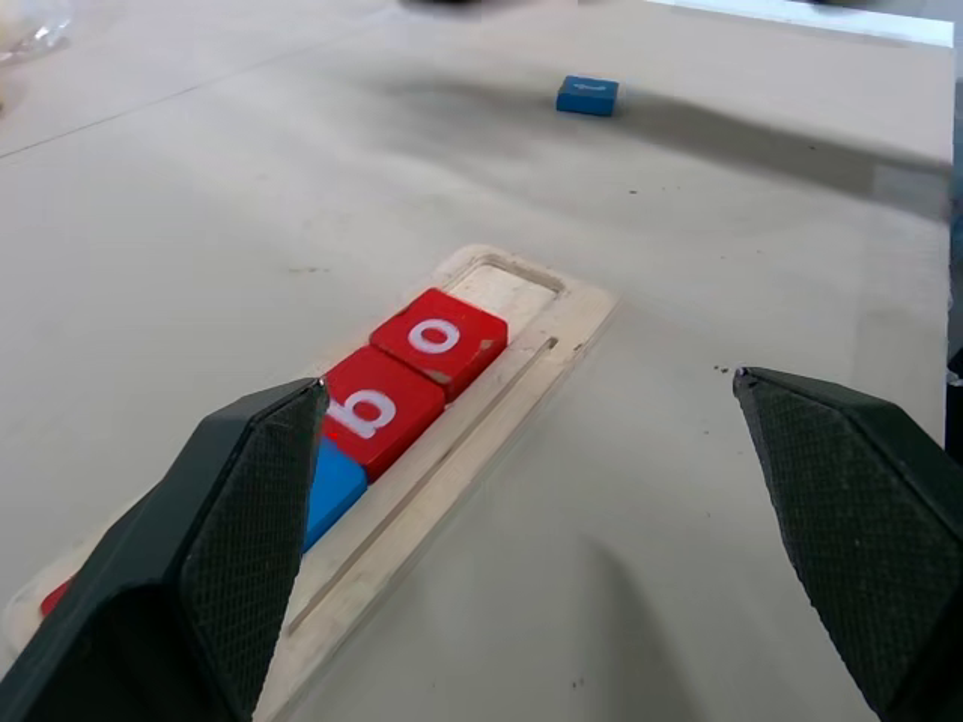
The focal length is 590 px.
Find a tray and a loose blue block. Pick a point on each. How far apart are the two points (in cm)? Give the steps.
Tray: at (497, 391), depth ≈ 17.4 cm
Loose blue block: at (586, 97), depth ≈ 32.0 cm
Offset in the image plane ≈ 16.2 cm
Depth offset = 32.0 - 17.4 = 14.6 cm
Total distance = √(offset in the image plane² + depth offset²) = √(16.2² + 14.6²) = 21.8 cm
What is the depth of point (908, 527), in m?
0.063
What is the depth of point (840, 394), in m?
0.080
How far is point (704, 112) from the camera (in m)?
0.338
